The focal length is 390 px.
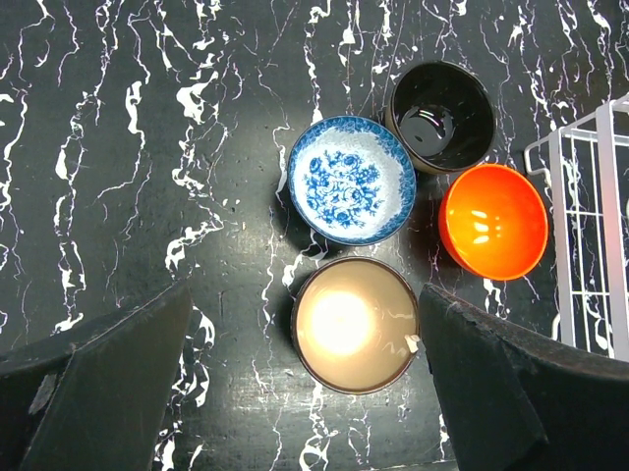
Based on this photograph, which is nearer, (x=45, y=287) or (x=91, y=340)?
(x=91, y=340)

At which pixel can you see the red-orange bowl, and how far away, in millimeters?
[494,221], 399 millimeters

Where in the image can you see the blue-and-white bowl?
[349, 180]

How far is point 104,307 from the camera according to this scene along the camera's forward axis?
329 mm

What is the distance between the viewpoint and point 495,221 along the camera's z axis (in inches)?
15.68

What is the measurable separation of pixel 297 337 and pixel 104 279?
17.5 cm

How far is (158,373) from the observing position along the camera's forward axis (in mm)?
118

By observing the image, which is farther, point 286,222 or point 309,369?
point 286,222

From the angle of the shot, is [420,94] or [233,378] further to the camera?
[420,94]

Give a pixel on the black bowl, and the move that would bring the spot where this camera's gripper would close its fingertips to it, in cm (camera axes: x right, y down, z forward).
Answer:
(439,115), offset (14.2, -14.9, 25.6)

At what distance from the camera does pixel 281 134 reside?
0.387 meters

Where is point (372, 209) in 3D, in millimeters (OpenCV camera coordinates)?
(64, -28, 377)

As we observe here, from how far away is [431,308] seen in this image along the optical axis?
129 millimetres

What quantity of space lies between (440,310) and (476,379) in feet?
0.092

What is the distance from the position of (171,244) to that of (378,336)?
207 millimetres

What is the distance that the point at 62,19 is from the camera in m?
0.355

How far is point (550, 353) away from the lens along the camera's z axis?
0.076 m

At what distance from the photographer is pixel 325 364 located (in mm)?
330

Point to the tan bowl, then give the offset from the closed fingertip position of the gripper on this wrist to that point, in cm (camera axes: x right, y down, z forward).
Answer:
(352, 325), offset (4.5, 6.4, 21.7)

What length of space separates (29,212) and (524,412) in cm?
38.1

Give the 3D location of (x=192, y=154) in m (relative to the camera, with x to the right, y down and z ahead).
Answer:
(-0.109, -0.080, 0.364)
